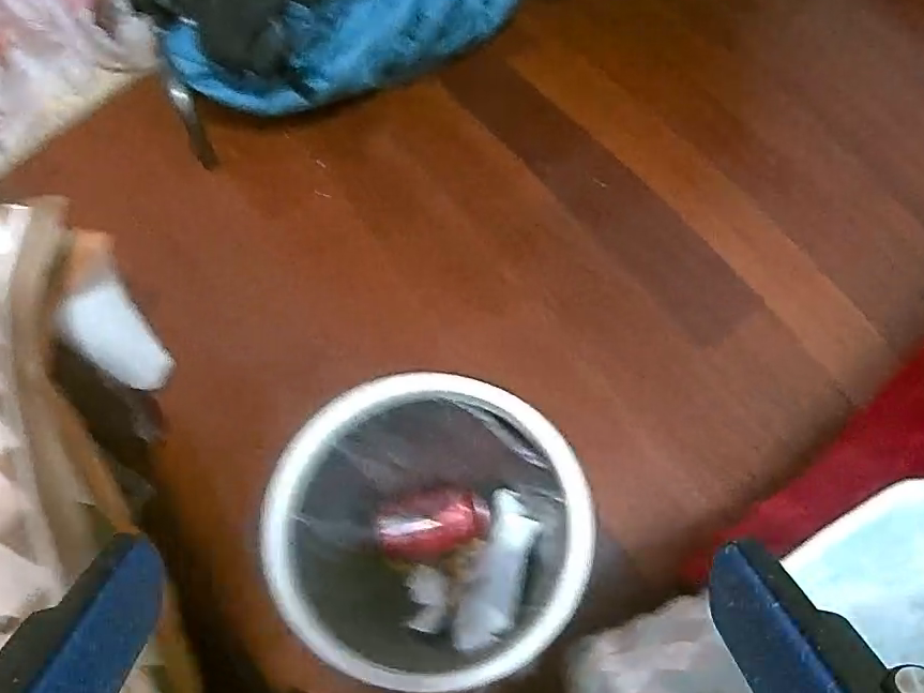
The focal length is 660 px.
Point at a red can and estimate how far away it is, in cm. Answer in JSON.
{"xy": [424, 525], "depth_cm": 65.2}
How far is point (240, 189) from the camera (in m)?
1.009
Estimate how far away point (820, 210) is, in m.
0.877
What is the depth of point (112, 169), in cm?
107.7
